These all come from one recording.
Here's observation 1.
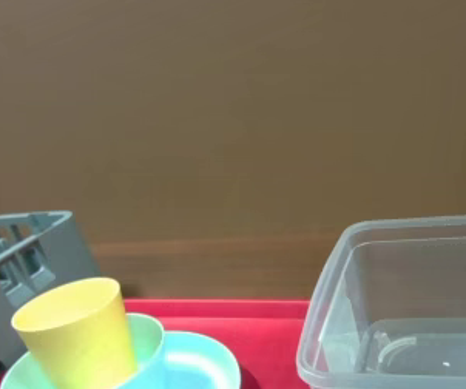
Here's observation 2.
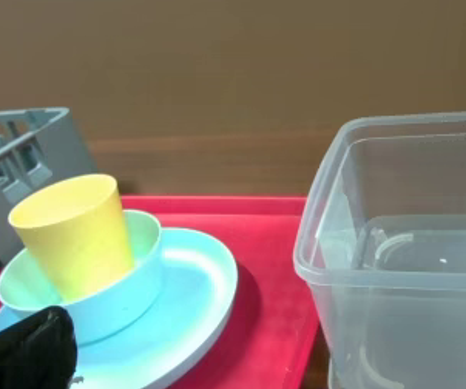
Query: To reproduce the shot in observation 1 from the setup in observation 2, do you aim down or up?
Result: up
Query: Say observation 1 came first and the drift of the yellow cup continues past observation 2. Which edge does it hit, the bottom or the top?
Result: the top
